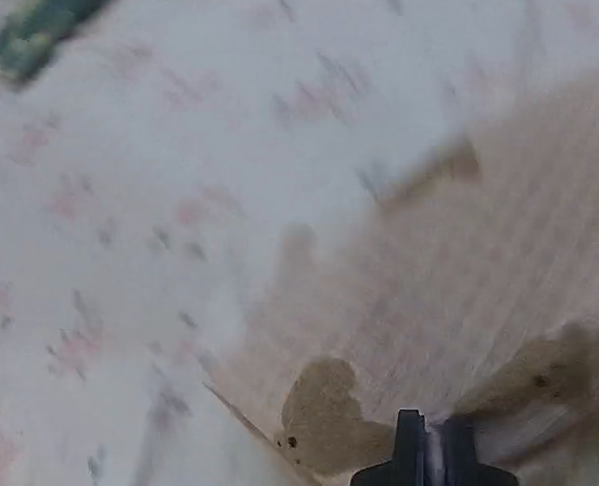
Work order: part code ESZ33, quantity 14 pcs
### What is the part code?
ESZ33

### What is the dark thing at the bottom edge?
The gripper's jaws

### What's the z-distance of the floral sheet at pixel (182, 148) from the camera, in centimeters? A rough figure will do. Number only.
29

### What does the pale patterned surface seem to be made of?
It seems to be made of cloth.

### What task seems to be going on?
A gripper seems to be handling a piece of tan and pinkish fabric, perhaps a garment.

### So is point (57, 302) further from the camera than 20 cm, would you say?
Yes

